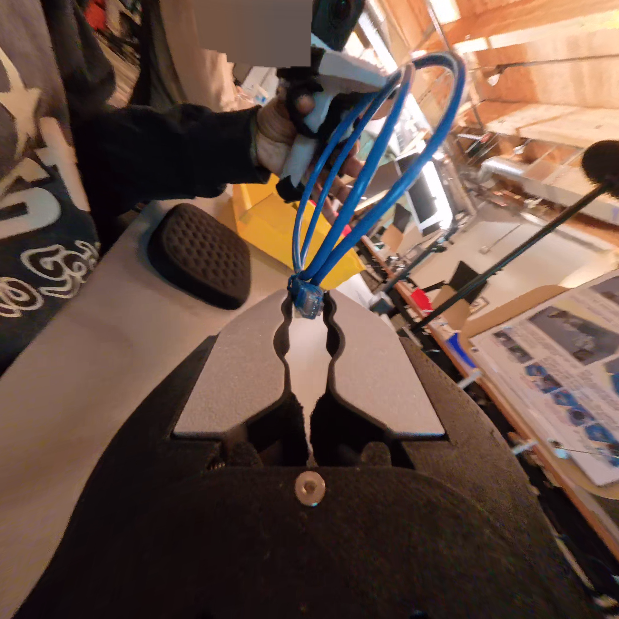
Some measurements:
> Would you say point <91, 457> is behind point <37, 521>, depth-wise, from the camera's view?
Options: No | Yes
Yes
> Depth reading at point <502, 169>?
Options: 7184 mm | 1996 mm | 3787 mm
3787 mm
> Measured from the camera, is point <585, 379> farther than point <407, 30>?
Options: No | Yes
No
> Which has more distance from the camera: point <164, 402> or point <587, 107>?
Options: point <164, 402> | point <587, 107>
point <587, 107>
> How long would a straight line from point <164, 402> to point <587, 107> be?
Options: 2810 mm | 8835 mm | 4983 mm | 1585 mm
4983 mm
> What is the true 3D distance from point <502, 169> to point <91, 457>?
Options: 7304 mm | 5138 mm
5138 mm
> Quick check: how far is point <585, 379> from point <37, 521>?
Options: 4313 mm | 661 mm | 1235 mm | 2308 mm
661 mm
